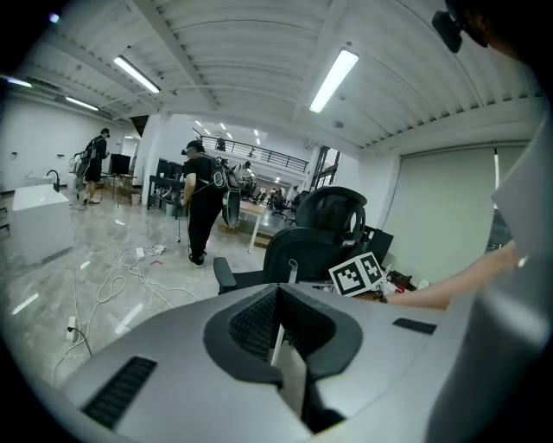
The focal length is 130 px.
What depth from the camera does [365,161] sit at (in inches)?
106.29

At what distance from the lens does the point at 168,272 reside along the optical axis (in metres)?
1.150

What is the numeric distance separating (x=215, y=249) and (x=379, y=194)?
319.6 cm

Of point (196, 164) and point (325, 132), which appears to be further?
point (325, 132)

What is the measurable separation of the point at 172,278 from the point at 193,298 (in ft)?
1.215

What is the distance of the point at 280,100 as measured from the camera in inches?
77.88

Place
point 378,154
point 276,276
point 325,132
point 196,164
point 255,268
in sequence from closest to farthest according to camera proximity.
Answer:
point 276,276 < point 196,164 < point 255,268 < point 378,154 < point 325,132

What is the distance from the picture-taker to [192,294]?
40.99 inches

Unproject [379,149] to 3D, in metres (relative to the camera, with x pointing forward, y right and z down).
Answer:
(2.146, 2.178, -1.526)

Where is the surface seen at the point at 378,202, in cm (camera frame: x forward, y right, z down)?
(218.3, 198.1, -37.4)

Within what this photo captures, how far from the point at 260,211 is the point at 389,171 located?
8.428 feet

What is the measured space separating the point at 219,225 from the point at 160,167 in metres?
2.636

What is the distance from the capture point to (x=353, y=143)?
2.676 metres

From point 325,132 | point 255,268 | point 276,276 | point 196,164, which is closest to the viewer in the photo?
point 276,276

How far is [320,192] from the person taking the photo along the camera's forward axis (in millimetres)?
385

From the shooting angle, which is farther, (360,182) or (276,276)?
(360,182)

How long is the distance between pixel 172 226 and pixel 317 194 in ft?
9.475

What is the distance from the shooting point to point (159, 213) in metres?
2.569

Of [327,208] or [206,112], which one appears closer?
[327,208]

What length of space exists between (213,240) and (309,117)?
10.378ft

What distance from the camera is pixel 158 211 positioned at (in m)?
2.639

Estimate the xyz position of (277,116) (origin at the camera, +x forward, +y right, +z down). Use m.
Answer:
(2.516, 0.016, -2.390)

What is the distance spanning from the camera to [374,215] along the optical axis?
2215mm
